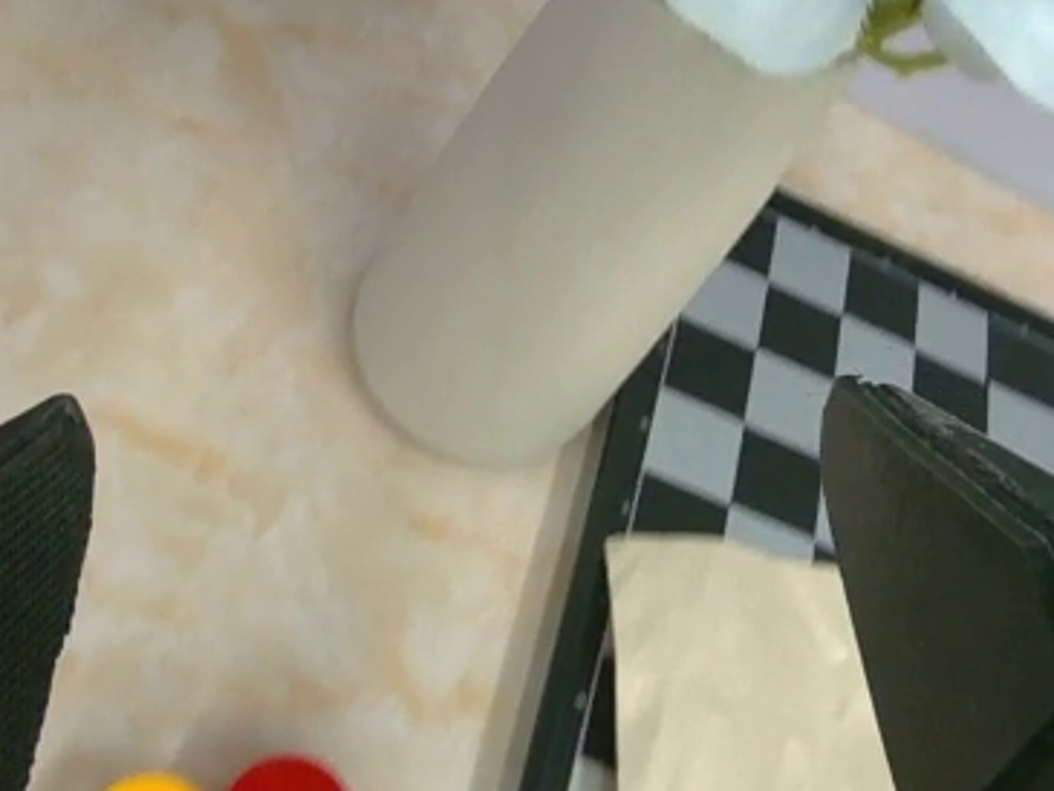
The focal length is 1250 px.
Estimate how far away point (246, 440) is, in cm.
43.3
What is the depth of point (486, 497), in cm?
45.1
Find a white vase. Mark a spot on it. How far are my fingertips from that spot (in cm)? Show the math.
Where the fingertips would meet: pixel (474, 416), depth ~ 14.9 cm
White vase: pixel (628, 145), depth ~ 31.6 cm
Ahead = object depth - fingertip depth = 31.6 - 14.9 = 16.7 cm
Right of the fingertips ~ 3.9 cm
Down from the fingertips ~ -4.7 cm
Total distance = sqrt(ahead**2 + right**2 + down**2) = sqrt(16.7**2 + 3.9**2 + (-4.7)**2) = 17.8 cm
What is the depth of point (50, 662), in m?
0.132
